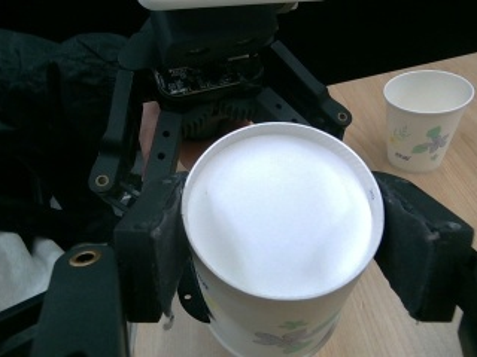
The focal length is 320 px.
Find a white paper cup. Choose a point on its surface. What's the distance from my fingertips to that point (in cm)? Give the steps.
Where the fingertips would meet: at (276, 202), depth ≈ 11.2 cm
White paper cup: at (283, 206), depth ≈ 8.3 cm
Forward = object depth - fingertip depth = 8.3 - 11.2 = -2.9 cm
Right of the fingertips ≈ 0.0 cm
Down from the fingertips ≈ -0.1 cm
Total distance = √(forward² + right² + down²) = √((-2.9)² + 0.0² + (-0.1)²) = 2.9 cm
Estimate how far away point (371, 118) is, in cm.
39.7
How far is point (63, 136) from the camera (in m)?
0.281
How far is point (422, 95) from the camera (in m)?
0.318
